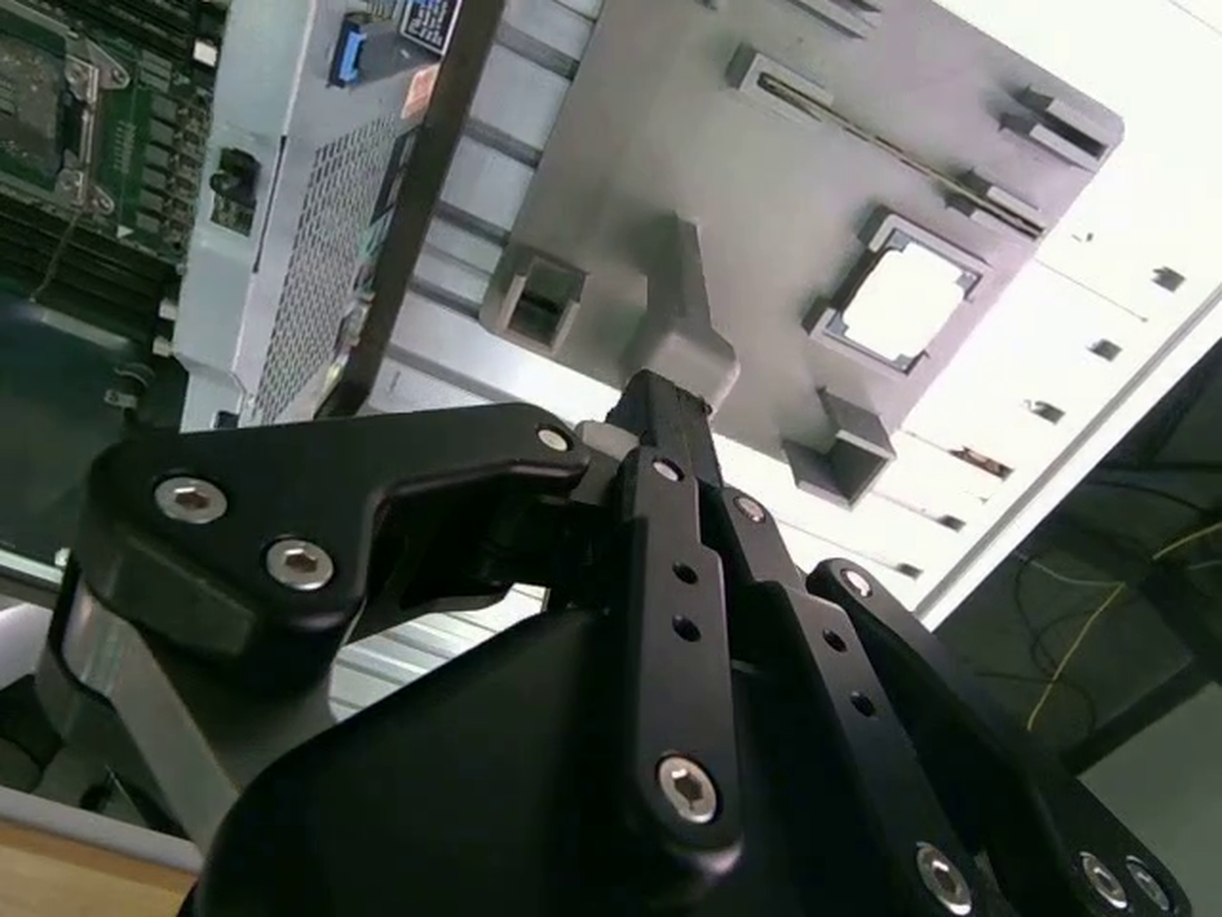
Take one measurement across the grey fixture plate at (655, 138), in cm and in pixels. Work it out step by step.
True span: about 21.5 cm
Edge pixels: (565, 102), (999, 293)
Span in pixels = sqrt((999 - 565)^2 + (293 - 102)^2) = 474 px
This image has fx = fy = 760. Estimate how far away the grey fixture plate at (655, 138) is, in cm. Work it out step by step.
Depth = focal length * true span / span in pixels = 760 * 21.5 / 474 = 34.5 cm
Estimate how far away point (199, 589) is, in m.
0.064
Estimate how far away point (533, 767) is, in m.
0.067
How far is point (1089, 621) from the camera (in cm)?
154.0
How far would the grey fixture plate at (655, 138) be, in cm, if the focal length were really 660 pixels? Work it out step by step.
Depth = focal length * true span / span in pixels = 660 * 21.5 / 474 = 29.9 cm
